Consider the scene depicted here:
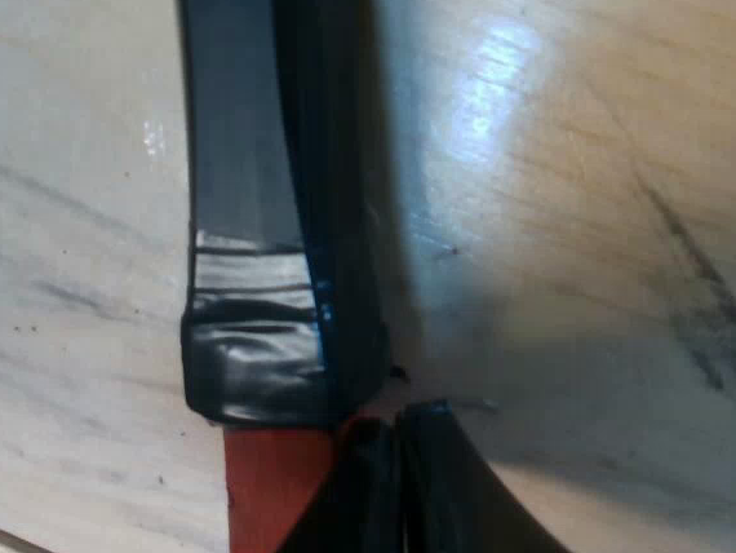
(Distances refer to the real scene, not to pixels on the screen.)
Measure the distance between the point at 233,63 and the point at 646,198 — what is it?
6.2 centimetres

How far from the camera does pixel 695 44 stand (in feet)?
0.358

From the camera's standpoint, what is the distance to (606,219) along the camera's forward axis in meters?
0.119

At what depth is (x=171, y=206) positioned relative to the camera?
14.2cm

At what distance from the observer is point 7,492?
176mm

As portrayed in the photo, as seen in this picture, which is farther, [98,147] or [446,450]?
[98,147]

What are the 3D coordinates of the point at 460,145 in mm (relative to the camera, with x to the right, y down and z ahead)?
(14, -20, 123)

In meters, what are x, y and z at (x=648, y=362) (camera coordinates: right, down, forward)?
(0.044, 0.014, 0.124)

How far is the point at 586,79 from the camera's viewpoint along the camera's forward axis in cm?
11.5

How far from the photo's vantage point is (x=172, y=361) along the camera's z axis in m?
0.152

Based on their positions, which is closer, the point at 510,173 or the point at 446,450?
the point at 446,450

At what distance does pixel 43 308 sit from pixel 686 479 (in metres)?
0.123

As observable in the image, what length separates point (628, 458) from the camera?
0.425ft

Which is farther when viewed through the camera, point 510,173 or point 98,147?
point 98,147

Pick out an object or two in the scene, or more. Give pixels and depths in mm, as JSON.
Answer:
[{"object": "dark handle", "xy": [276, 224], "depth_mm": 109}]

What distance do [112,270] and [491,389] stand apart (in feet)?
0.242

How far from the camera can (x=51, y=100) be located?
0.144 meters
